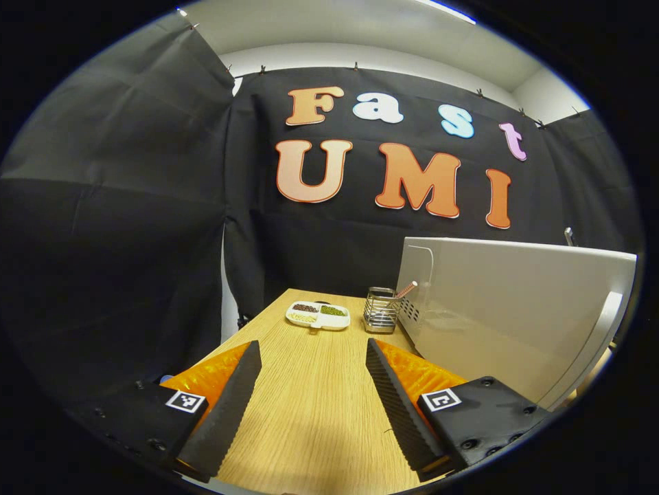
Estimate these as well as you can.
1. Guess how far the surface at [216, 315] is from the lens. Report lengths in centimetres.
81.7
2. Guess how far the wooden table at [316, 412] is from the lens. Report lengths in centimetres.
19.7
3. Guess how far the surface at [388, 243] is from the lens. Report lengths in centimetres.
85.1
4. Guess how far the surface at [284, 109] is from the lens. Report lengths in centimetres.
83.6
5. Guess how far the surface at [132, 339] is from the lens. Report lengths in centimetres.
36.3
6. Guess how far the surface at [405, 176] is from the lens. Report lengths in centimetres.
82.0
